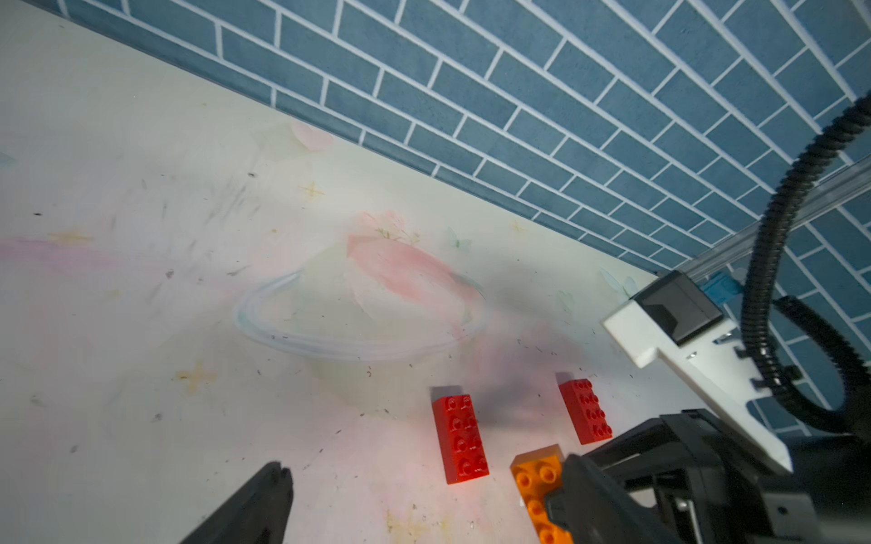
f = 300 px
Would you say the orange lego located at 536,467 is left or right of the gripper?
From what I can see, right.

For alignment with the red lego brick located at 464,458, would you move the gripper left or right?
I'm going with right.

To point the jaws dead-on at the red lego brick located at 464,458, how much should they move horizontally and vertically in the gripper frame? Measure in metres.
Move the gripper 0.032 m to the right and 0.141 m down.

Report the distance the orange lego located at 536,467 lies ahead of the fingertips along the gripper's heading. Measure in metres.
Estimated 0.050 m.

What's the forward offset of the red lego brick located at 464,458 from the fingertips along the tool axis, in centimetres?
10.5 cm ahead.

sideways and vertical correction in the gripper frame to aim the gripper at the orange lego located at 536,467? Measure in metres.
Aligning the claw with the orange lego located at 536,467 in the gripper's own frame takes 0.063 m to the right and 0.074 m down.

